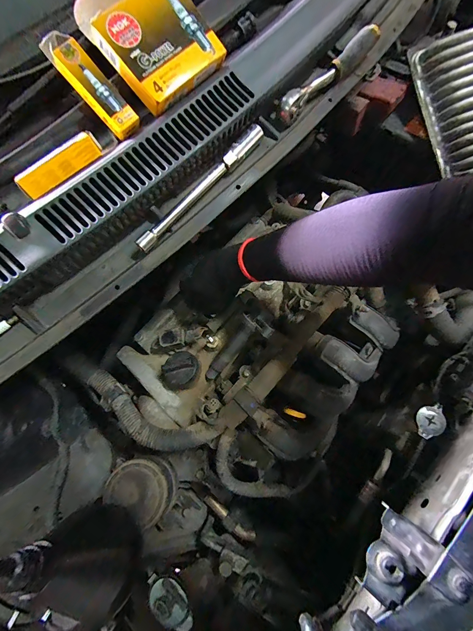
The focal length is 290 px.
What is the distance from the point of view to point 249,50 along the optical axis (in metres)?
0.367

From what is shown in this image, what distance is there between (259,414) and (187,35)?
0.475 meters

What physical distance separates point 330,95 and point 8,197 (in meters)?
0.402

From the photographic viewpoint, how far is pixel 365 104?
0.464 metres

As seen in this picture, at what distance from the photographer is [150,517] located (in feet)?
1.354

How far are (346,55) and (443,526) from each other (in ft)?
1.892

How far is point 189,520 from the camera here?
0.515 metres

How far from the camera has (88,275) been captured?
0.332 meters

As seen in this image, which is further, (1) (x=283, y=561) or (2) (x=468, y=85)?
(1) (x=283, y=561)

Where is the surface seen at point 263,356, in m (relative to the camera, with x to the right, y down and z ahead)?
(0.045, 0.068, 0.487)

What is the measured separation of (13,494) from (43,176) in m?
0.426

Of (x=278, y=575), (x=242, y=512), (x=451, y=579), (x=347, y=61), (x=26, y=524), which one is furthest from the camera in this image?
(x=242, y=512)

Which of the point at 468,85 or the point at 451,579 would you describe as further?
the point at 468,85

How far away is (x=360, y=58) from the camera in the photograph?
37.4 cm

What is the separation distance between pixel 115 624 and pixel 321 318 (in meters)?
0.473

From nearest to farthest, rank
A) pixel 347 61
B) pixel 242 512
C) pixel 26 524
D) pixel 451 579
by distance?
pixel 451 579, pixel 347 61, pixel 26 524, pixel 242 512

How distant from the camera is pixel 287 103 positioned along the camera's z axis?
35.3 cm

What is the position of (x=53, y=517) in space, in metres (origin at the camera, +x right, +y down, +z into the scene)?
(-0.264, 0.290, 0.422)

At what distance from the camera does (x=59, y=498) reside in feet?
1.446

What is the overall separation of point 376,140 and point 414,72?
100 mm

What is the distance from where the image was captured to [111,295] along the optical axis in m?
0.318

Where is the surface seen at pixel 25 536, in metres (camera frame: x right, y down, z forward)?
(-0.290, 0.304, 0.403)

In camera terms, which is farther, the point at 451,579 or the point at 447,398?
the point at 447,398
